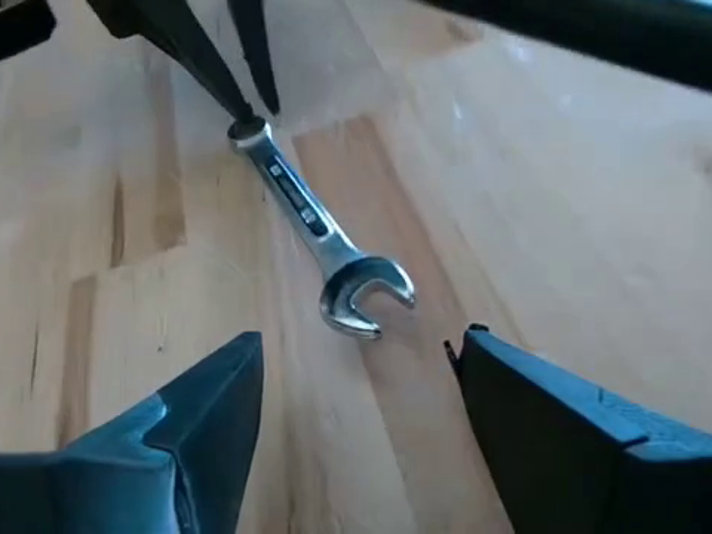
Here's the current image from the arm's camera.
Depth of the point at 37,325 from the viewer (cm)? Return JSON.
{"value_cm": 14.7}
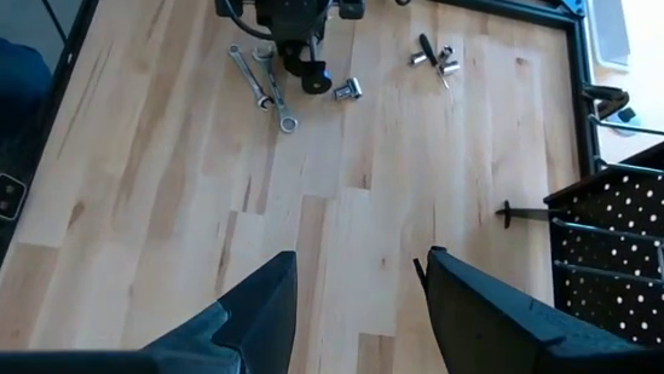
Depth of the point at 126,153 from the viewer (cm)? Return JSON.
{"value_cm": 47.9}
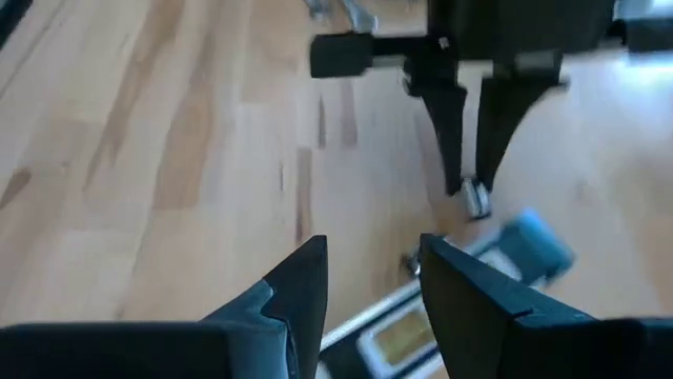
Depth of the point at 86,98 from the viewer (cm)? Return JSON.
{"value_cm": 24.6}
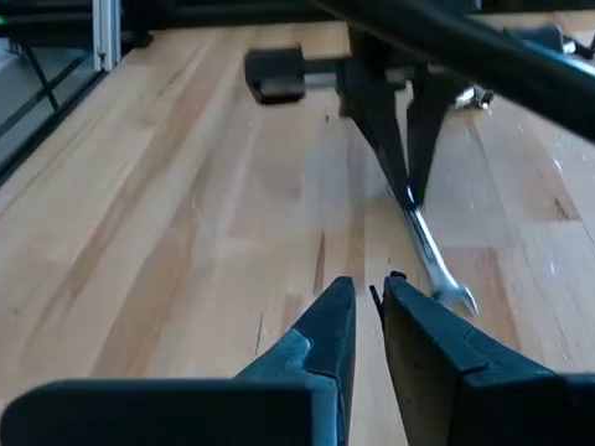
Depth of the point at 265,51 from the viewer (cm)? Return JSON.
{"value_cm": 22.8}
